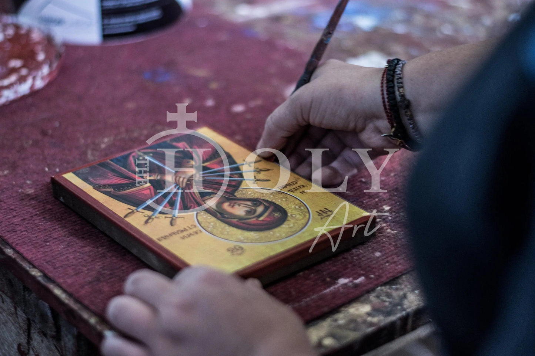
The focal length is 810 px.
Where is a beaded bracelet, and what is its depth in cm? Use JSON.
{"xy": [394, 109], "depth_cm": 58.3}
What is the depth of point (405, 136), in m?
0.595
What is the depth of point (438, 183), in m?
0.416
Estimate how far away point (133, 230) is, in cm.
52.6
